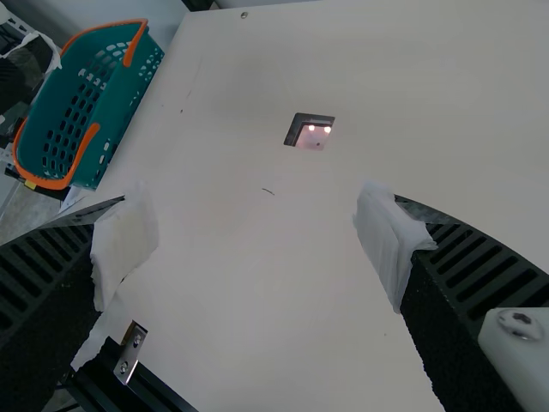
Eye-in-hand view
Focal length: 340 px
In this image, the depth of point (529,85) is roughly 34.1 cm.
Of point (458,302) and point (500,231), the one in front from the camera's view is point (458,302).
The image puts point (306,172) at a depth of 43.1 cm.
